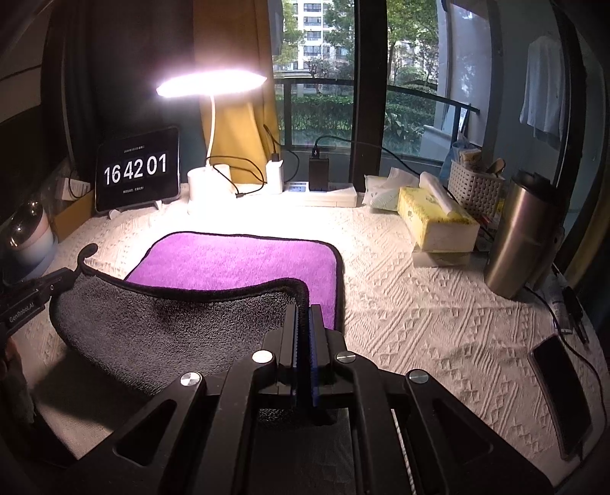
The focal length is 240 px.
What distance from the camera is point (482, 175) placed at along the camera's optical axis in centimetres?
32.4

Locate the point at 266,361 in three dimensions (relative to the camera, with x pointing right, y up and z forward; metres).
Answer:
(-0.012, -0.038, 0.073)

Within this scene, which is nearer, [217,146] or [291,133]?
[217,146]

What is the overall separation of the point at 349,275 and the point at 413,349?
12.6 centimetres

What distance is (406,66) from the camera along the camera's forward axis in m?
1.855

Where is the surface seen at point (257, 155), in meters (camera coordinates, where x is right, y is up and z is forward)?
(-0.095, 0.199, 0.463)

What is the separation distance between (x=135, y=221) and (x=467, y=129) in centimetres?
261.1

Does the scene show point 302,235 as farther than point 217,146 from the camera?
No

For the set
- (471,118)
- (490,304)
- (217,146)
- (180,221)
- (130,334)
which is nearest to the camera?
(130,334)

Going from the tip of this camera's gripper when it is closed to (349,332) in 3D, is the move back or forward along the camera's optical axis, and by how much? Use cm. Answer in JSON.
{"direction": "forward", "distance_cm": 9.4}

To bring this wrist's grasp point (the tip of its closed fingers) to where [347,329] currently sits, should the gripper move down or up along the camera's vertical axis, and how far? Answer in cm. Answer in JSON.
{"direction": "down", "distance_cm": 4.5}

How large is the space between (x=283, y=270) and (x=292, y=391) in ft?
0.763

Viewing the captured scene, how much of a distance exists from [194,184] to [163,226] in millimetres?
109

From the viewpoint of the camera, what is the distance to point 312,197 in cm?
44.9

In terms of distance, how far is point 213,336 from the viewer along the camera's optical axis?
15.6 centimetres

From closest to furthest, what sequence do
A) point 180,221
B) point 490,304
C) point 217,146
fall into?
point 490,304 → point 180,221 → point 217,146

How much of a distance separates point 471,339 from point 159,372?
295 mm

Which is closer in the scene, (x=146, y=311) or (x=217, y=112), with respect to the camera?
(x=146, y=311)

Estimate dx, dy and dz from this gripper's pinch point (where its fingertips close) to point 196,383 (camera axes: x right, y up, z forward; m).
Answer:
(-0.035, -0.007, -0.068)

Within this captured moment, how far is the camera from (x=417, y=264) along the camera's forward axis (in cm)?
30.3

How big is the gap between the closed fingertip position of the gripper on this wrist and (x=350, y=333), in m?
0.116

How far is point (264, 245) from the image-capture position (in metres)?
0.345

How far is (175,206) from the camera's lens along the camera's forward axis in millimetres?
461

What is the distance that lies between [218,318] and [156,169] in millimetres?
466

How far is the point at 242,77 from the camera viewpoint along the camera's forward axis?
25.1 centimetres

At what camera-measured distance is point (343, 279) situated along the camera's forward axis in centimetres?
28.8

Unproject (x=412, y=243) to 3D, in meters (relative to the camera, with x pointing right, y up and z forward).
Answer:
(0.177, 0.008, 0.350)
